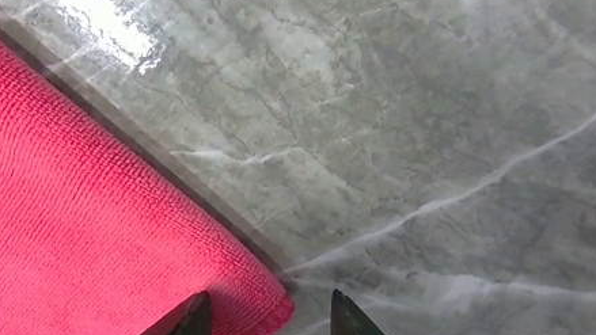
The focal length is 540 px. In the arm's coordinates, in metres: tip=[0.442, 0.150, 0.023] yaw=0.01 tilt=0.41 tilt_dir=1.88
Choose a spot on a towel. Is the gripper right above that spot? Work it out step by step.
Towel: at (6, 187)
Spot straight below the gripper: (268, 304)
Offset right in the image ≈ -0.071 m
Offset up in the image ≈ 0.032 m
Image right, in the arm's axes = (cos(yaw), sin(yaw)) = (cos(0.01), sin(0.01)) = (1.000, 0.010)
Image up, in the arm's axes = (-sin(yaw), cos(yaw)) = (-0.010, 1.000)
Move = offset right · image right + offset up · image up = -0.071 · (1.000, 0.010) + 0.032 · (-0.010, 1.000) = (-0.071, 0.031) m
Target = tip + move = (0.442, 0.150) + (-0.071, 0.031) = (0.371, 0.181) m
Length of the move = √((-0.071)² + 0.031²) = 0.077 m
Lined up (within 0.02 m)? 0.077 ≥ 0.02, so no
